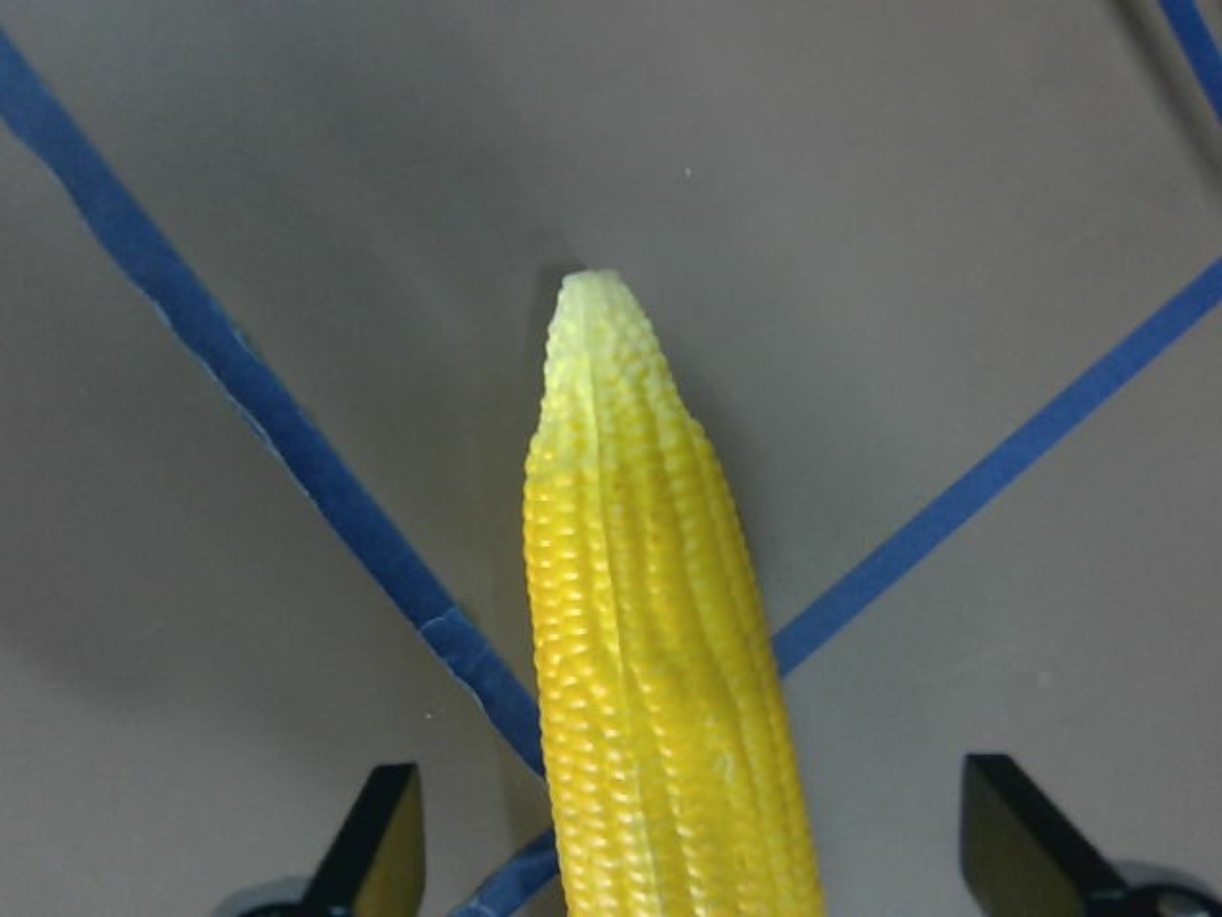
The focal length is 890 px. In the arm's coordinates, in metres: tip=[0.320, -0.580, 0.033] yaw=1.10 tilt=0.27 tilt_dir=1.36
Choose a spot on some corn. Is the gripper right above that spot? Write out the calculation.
Corn: at (669, 746)
Spot straight below the gripper: (684, 779)
Gap right in the image: about -0.004 m
Gap up in the image: about 0.007 m
Image right, in the arm's axes = (cos(yaw), sin(yaw)) = (cos(1.10), sin(1.10)) = (0.454, 0.891)
Image up, in the arm's axes = (-sin(yaw), cos(yaw)) = (-0.891, 0.454)
Move = gap right * image right + gap up * image up = -0.004 * (0.454, 0.891) + 0.007 * (-0.891, 0.454) = (-0.008, 0.000) m
Goal = tip + move = (0.320, -0.580) + (-0.008, 0.000) = (0.312, -0.580) m
Distance to move = sqrt((-0.008)^2 + 0.000^2) = 0.008 m
Lined up (within 0.02 m)? 0.008 < 0.02, so yes
